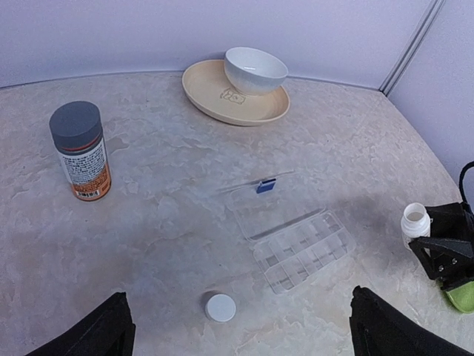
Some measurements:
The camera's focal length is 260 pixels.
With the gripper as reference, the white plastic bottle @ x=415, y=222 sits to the right.
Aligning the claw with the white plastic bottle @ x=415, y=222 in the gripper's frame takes 18 cm right and 5 cm down.
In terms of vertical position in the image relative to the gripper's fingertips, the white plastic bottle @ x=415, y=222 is further up.
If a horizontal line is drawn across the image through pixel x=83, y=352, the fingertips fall above it.
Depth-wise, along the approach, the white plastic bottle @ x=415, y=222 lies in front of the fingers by 11 cm.
